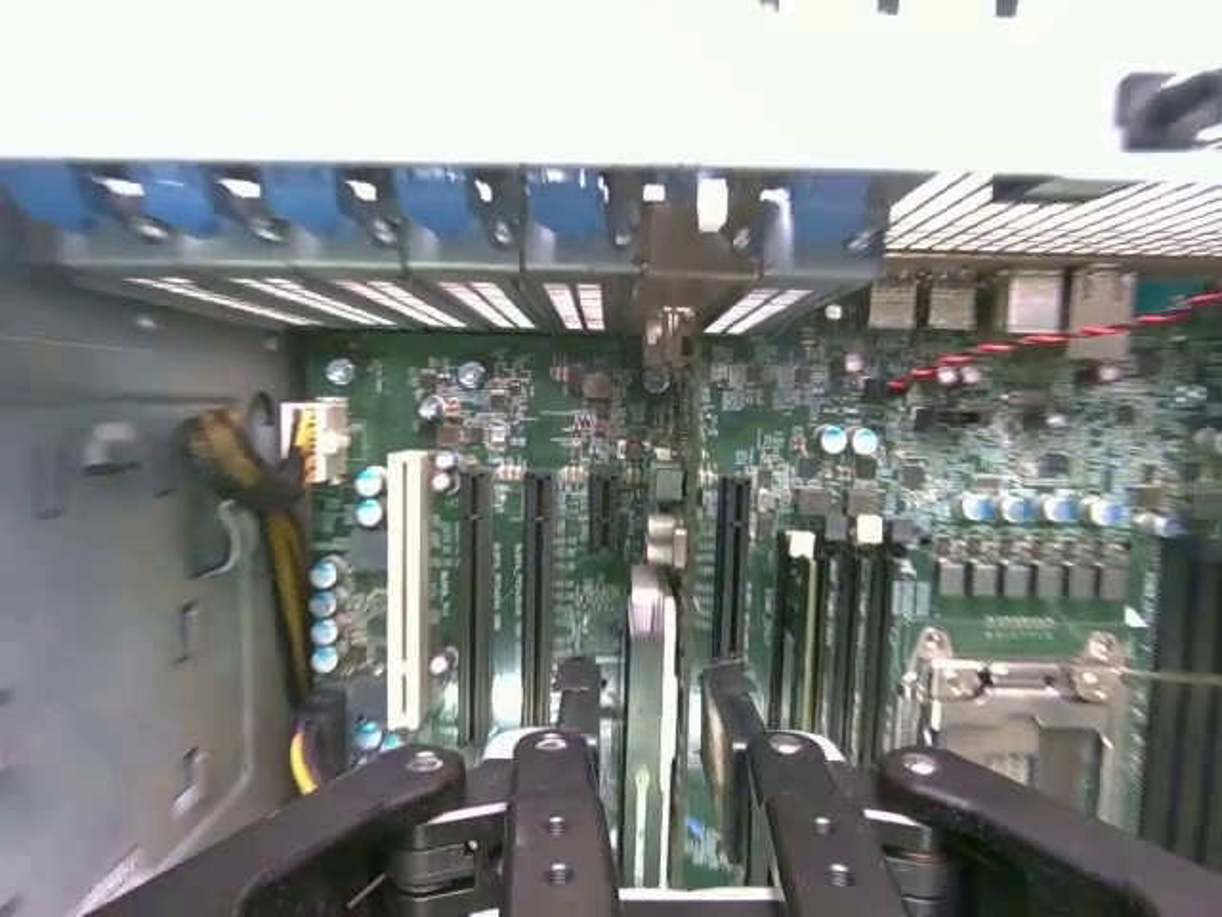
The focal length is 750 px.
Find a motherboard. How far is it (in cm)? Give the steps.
Position in the image: (902, 516)
Edge pixels: (314, 625), (1159, 556)
Apparent span = √((1159 − 314)² + (625 − 556)²) = 848 px
Actual span ≈ 27.2 cm
Distance from the camera = focal length × actual span ÷ apparent span = 750 × 27.2 ÷ 848 = 24.1 cm
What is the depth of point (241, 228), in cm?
12.6
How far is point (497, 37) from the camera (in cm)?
8.7
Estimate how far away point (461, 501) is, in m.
0.235
